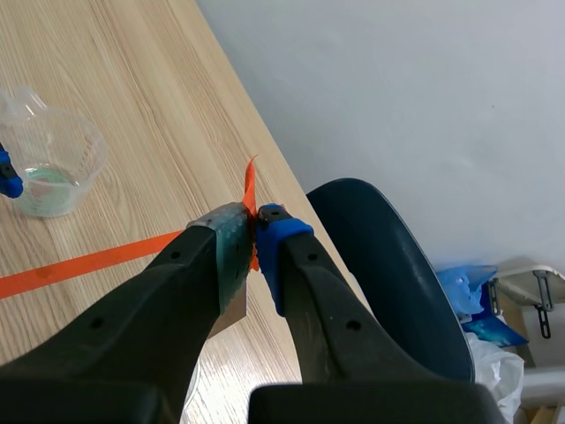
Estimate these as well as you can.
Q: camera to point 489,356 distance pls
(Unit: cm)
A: 177.4 cm.
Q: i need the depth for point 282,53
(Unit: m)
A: 0.933 m.
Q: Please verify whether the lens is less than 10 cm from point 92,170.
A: No.
